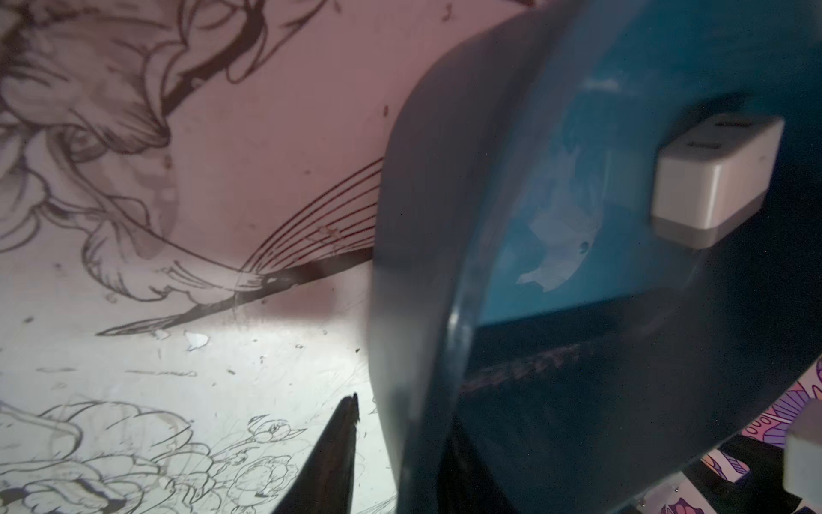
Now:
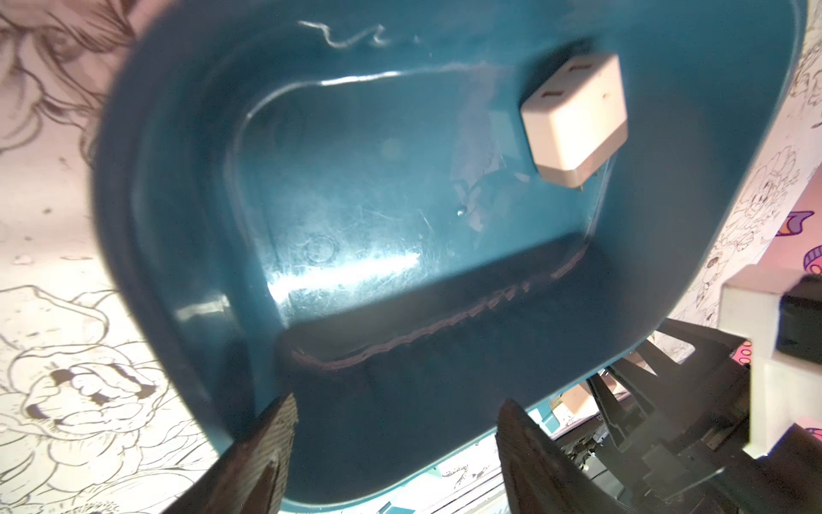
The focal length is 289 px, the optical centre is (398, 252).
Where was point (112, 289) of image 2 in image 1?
[94, 400]
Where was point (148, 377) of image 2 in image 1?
[120, 490]
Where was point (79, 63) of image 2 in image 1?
[100, 163]
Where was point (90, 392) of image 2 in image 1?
[45, 509]
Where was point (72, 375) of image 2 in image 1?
[27, 492]
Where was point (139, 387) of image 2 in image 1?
[106, 501]
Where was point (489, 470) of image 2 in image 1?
out of view
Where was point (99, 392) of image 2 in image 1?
[56, 509]
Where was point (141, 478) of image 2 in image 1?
out of view
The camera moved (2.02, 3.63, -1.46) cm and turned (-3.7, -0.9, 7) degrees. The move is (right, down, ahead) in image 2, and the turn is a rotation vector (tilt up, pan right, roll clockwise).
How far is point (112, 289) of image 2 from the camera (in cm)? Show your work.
Same point in image 1: (94, 400)
Lens distortion: small, but non-square pixels can throw off triangulation
Depth by eye ≈ 11.1 cm
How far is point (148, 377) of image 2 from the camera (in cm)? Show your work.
Same point in image 1: (120, 490)
Lens distortion: small, but non-square pixels can throw off triangulation
Depth by eye ≈ 13.0 cm
